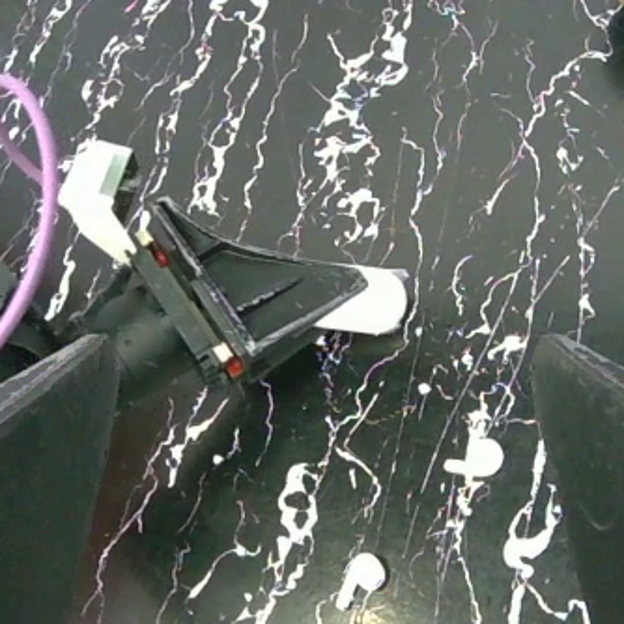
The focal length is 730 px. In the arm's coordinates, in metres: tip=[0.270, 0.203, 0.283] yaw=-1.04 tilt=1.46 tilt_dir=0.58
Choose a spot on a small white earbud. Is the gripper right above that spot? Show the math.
Small white earbud: pixel (367, 572)
Going straight down, the gripper lands at: (547, 570)
Gap right in the picture ≈ -0.092 m
Gap up in the picture ≈ 0.005 m
Picture right, in the arm's axes = (cos(yaw), sin(yaw)) = (cos(-1.04), sin(-1.04)) = (0.506, -0.862)
Picture up, in the arm's axes = (-sin(yaw), cos(yaw)) = (0.862, 0.506)
Move = gap right × picture right + gap up × picture up = -0.092 × (0.506, -0.862) + 0.005 × (0.862, 0.506) = (-0.042, 0.082) m
Target = tip + move = (0.270, 0.203) + (-0.042, 0.082) = (0.228, 0.285) m
Length of the move = √((-0.042)² + 0.082²) = 0.092 m
Lined up (within 0.02 m)? 0.092 ≥ 0.02, so no
